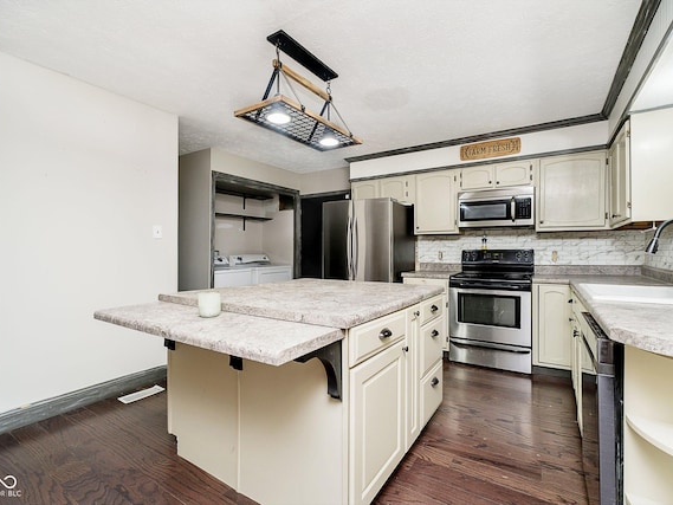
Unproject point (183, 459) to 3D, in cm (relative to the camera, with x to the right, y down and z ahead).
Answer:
(-83, 113, 181)

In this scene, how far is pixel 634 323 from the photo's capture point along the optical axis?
3.37ft

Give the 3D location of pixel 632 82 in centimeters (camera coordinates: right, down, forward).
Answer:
(194, -112, 204)

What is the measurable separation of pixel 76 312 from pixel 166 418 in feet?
3.40

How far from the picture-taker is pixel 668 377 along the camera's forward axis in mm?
979

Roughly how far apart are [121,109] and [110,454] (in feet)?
8.26

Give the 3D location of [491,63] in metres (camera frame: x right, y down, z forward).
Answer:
(1.05, -1.27, 2.14)

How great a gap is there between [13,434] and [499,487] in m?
2.87

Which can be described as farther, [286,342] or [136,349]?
[136,349]

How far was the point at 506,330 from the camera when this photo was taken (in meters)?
3.02

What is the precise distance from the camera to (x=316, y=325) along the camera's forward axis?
49.5 inches

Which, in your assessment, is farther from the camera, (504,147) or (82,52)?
(504,147)

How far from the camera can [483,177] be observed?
3498mm

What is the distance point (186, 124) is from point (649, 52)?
362 cm

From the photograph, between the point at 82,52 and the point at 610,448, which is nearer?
the point at 610,448

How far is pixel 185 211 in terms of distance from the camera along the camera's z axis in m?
4.35

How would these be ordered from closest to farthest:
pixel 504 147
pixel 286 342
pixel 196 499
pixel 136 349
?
pixel 286 342, pixel 196 499, pixel 136 349, pixel 504 147

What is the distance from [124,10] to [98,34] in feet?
1.18

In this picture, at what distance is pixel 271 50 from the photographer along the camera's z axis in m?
2.07

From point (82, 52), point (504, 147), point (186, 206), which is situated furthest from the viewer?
point (186, 206)

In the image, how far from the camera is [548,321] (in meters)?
2.87

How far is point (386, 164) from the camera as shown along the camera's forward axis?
13.7 ft

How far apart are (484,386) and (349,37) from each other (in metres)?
2.79
